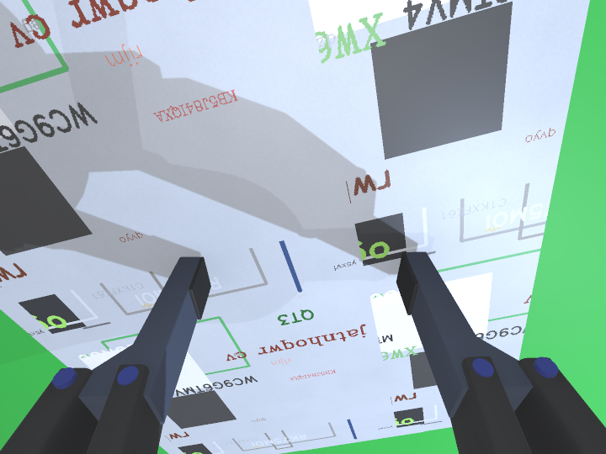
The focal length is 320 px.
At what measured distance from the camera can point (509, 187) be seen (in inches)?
4.16

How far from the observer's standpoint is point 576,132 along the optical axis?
9.6 centimetres

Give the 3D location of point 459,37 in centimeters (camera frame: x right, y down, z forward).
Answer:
(4.0, -4.8, 8.1)

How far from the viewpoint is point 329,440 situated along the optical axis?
0.203 m

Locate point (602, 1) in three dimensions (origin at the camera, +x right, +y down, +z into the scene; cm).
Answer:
(7.3, -5.5, 7.8)

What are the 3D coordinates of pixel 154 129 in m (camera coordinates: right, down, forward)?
(-0.042, -0.028, 0.091)

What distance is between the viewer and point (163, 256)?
11.7cm

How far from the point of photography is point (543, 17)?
7.9 centimetres

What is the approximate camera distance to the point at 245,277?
124 mm

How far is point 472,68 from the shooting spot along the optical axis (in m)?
0.085

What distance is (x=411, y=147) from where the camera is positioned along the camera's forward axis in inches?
3.81

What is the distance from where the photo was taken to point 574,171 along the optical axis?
10.4 centimetres

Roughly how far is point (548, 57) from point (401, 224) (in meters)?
0.060
